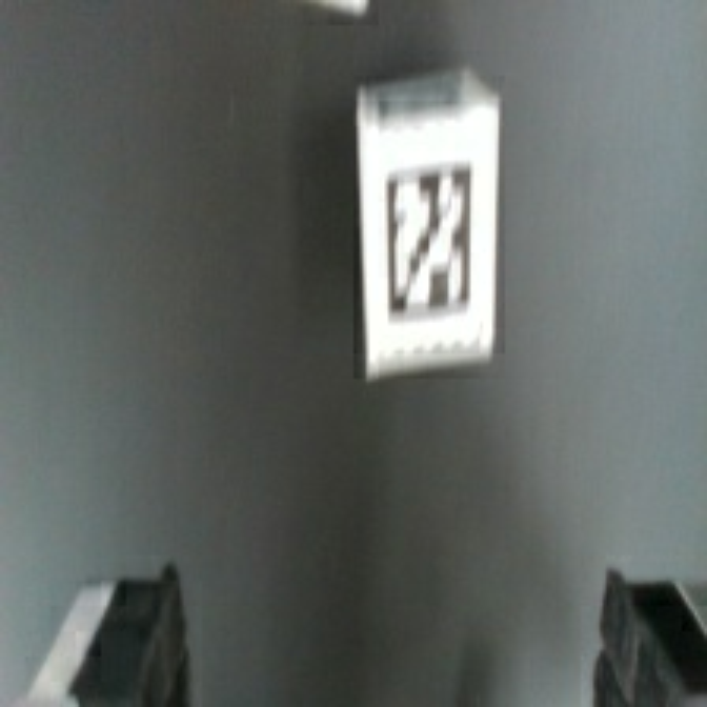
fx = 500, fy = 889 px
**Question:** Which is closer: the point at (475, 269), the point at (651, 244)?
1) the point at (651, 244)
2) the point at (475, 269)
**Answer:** 2

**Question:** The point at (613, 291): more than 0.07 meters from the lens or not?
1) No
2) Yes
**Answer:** 2

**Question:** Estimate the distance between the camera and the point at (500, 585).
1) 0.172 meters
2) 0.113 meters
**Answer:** 1

